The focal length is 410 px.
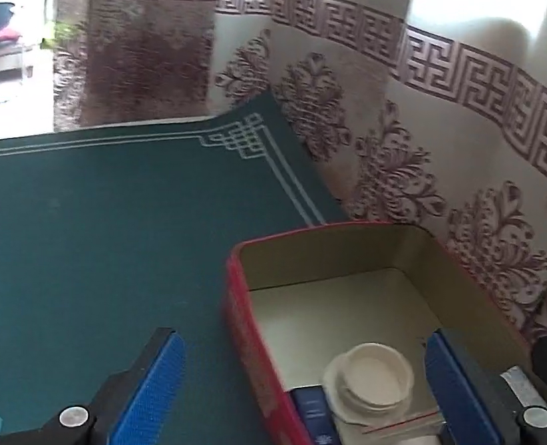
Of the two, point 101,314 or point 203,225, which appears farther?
point 203,225

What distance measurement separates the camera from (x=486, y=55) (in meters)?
0.26

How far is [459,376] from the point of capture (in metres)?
0.09

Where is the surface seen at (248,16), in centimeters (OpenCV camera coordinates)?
(-3.7, -27.3, 49.7)

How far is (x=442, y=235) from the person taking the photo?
0.34 meters

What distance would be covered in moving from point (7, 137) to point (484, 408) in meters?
0.53

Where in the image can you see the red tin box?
(243,302)

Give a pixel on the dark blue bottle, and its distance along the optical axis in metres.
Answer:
(323, 439), 0.214 metres

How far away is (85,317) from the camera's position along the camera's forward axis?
0.916 feet

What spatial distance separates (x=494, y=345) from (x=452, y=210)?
0.12 metres

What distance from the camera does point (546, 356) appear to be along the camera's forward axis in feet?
0.42

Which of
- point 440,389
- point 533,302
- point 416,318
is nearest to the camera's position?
point 440,389

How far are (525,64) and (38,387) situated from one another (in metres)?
0.40

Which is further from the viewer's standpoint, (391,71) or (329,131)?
(329,131)

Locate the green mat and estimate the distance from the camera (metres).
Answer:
[43,249], 0.318 metres

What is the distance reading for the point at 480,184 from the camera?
287 millimetres

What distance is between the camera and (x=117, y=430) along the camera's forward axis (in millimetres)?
71

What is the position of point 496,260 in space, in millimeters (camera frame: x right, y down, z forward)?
(162, 28, 265)

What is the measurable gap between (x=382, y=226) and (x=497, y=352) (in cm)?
14.3

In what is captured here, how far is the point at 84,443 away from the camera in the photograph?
0.222 ft
